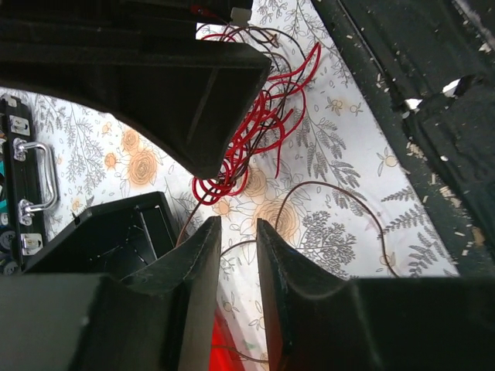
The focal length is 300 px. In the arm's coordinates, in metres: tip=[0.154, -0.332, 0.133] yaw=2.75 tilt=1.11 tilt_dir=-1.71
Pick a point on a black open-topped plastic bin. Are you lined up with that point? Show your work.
Black open-topped plastic bin: pixel (116, 237)
Spot straight below the gripper: (304, 231)
Gap right in the image ~ -0.188 m
Gap up in the image ~ -0.004 m
Image right, in the arm's axes = (cos(yaw), sin(yaw)) = (cos(2.75), sin(2.75)) = (-0.924, 0.382)
Image up, in the arm's axes = (-sin(yaw), cos(yaw)) = (-0.382, -0.924)
Move = gap right * image right + gap up * image up = -0.188 * (-0.924, 0.382) + (-0.004) * (-0.382, -0.924) = (0.175, -0.068) m
Goal = tip + move = (0.154, -0.332) + (0.175, -0.068) = (0.329, -0.400) m
Distance to move = sqrt(0.175**2 + (-0.068)**2) = 0.188 m
Lined up (within 0.02 m)? 0.188 >= 0.02, so no
